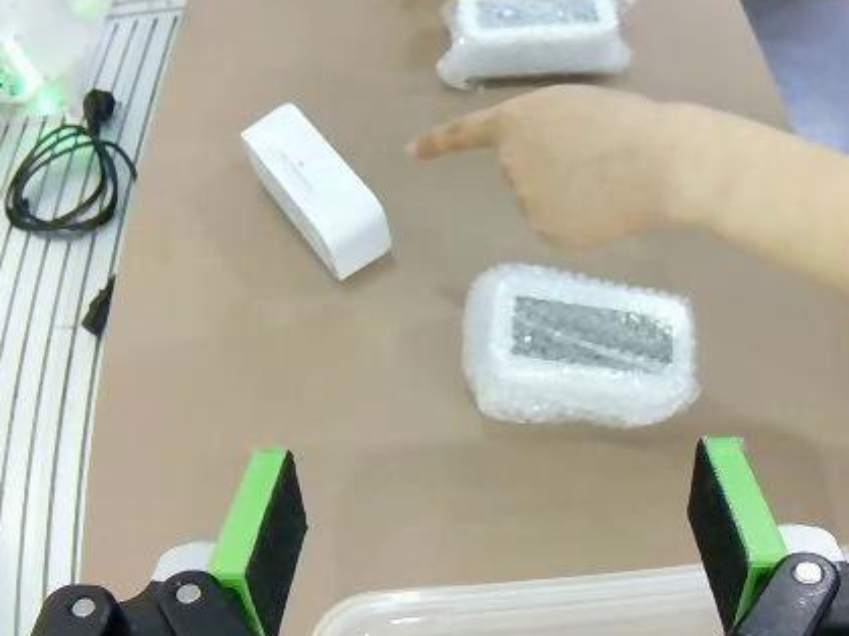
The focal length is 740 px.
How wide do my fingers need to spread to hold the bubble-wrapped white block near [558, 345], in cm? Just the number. 9.4
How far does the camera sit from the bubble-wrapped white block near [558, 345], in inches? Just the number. 18.0
